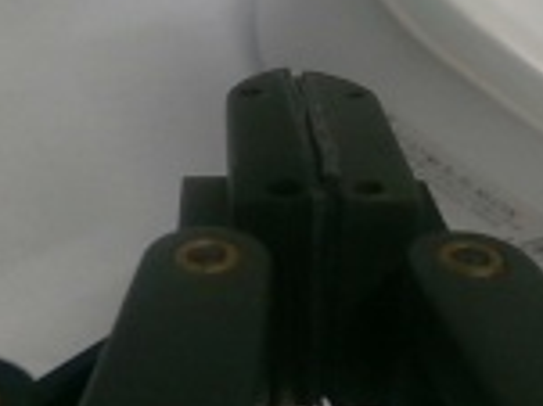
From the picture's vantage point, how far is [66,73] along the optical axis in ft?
0.456

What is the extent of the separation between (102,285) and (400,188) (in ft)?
0.216

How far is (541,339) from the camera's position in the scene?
67 millimetres

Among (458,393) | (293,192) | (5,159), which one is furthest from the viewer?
(5,159)

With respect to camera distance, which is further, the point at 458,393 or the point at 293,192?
the point at 293,192

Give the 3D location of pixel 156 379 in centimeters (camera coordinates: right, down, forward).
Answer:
(-0.9, 1.4, 6.2)

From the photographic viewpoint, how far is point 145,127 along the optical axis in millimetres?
141

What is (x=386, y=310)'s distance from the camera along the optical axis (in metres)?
0.085

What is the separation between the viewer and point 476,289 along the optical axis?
0.073 m

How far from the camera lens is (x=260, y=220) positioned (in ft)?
0.279

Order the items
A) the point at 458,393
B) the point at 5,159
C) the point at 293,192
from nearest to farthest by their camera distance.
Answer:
1. the point at 458,393
2. the point at 293,192
3. the point at 5,159

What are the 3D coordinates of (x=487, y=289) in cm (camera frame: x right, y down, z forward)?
(2.0, 0.8, 7.4)

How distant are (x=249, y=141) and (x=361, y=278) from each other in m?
0.023

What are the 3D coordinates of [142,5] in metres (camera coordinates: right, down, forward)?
(-0.025, -0.038, 0.146)

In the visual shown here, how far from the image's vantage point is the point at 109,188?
137 millimetres

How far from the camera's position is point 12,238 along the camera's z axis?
130 millimetres

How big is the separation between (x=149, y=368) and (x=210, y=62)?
0.094m

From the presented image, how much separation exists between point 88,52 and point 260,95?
4.6 cm

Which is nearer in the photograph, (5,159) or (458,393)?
(458,393)

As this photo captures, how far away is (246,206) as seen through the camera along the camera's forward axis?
8.5 cm

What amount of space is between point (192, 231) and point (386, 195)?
21mm
